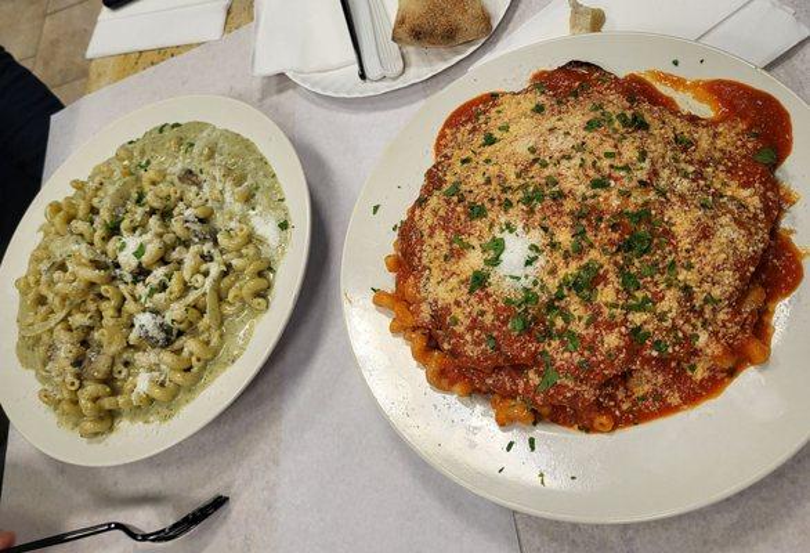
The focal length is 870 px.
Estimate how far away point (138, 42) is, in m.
0.748
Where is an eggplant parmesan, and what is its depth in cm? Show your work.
Position in the image: (595, 249)
Edges: (391, 324), (777, 183)
Size in the image = √((777 − 391)² + (324 − 183)²) = 411 px
Actual size ≈ 22.0 cm
Distance from the camera = focal length × actual size ÷ size in the image = 870 × 22.0 ÷ 411 = 46.6 cm
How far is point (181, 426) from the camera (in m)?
0.548
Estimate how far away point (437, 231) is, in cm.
49.7
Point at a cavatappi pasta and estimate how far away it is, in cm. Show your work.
Position in the image: (149, 275)
Edges: (58, 416), (243, 140)
Size in the image = √((243 − 58)² + (416 − 140)²) = 332 px
Actual size ≈ 23.0 cm
Distance from the camera = focal length × actual size ÷ size in the image = 870 × 23.0 ÷ 332 = 60.3 cm
